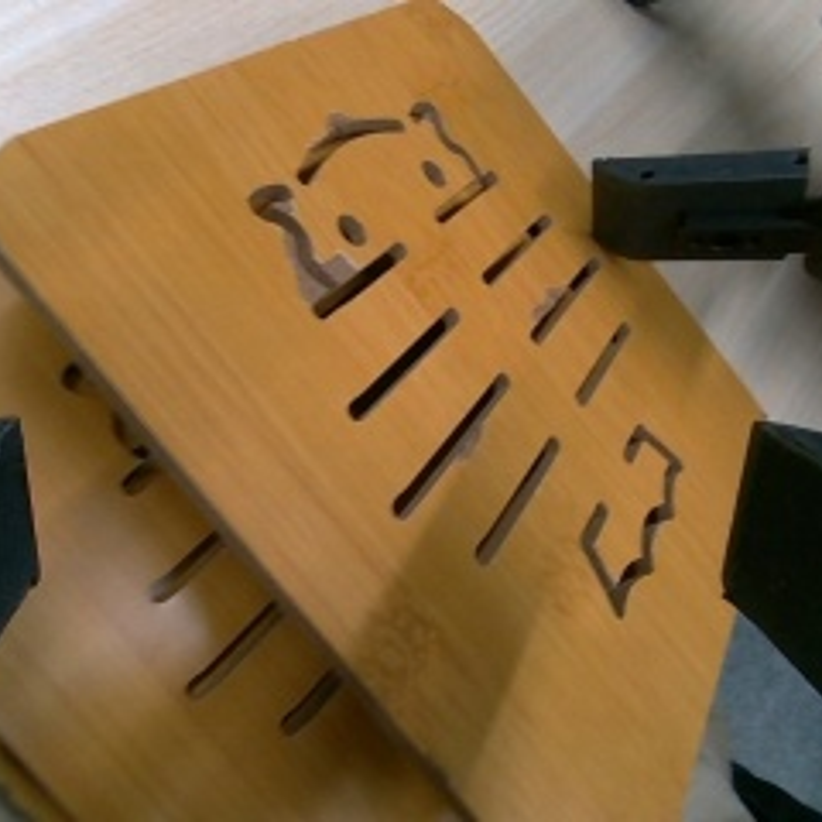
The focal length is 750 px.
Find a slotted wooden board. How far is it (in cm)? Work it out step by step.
Pixel: (436, 399)
Endpoints: (185, 81), (700, 727)
Apparent size = √((700 − 185)² + (727 − 81)²) = 826 px
Real size ≈ 13.9 cm
Depth = focal length × real size / apparent size = 750 × 13.9 / 826 = 12.6 cm
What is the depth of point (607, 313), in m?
0.162
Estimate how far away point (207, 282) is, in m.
0.108
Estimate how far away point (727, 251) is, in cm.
16.0
